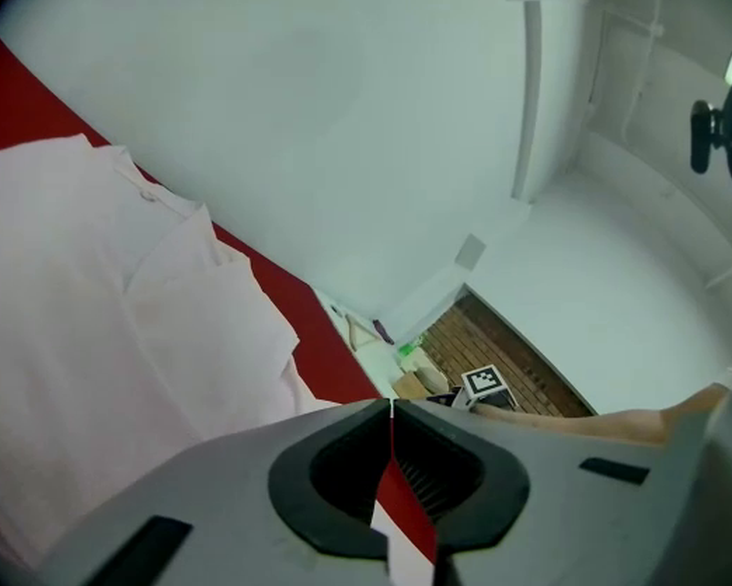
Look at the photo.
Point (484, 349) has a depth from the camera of 1.274 metres.
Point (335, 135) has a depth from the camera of 0.477 metres.
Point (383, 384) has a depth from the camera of 0.593 metres.
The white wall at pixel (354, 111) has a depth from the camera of 0.451 metres.
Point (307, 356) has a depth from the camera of 0.391 metres.
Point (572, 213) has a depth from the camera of 1.138 metres.
